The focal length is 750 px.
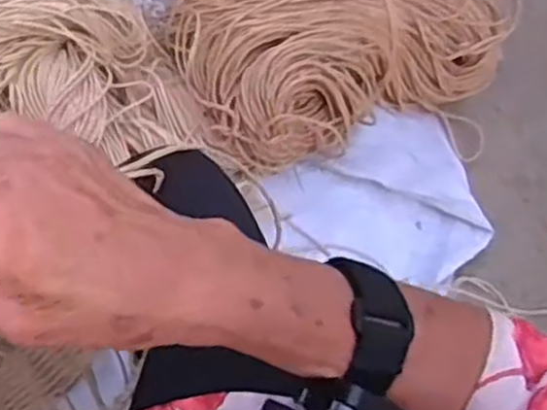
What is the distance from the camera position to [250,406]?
46.5 cm

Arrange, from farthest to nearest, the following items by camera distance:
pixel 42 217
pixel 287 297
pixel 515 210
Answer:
pixel 515 210 > pixel 287 297 > pixel 42 217

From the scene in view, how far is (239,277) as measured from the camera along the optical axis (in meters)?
0.294

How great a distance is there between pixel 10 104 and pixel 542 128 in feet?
3.054

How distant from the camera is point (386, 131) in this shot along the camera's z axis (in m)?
1.257

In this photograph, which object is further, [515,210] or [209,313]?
[515,210]

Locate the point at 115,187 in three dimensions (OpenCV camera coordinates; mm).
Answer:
(-63, -7, 295)

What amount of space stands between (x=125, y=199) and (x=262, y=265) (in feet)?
0.198

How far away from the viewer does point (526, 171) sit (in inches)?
54.23

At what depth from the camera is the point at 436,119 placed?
1334 mm

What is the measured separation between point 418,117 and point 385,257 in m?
0.301

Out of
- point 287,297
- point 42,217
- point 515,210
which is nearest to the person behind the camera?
point 42,217

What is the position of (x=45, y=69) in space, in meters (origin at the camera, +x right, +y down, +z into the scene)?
(-0.316, -0.188, 1.006)

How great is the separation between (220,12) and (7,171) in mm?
931

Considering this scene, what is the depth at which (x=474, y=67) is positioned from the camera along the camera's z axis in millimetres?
1298

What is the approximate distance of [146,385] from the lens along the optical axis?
529 mm

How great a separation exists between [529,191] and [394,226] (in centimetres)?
29.2

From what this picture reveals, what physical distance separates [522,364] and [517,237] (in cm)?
95.1

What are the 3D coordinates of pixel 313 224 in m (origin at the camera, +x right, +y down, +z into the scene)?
(0.056, 0.029, 1.155)

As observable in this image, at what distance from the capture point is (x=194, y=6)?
1.153 meters

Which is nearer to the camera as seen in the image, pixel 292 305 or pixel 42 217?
pixel 42 217

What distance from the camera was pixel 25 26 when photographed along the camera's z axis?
0.964 metres
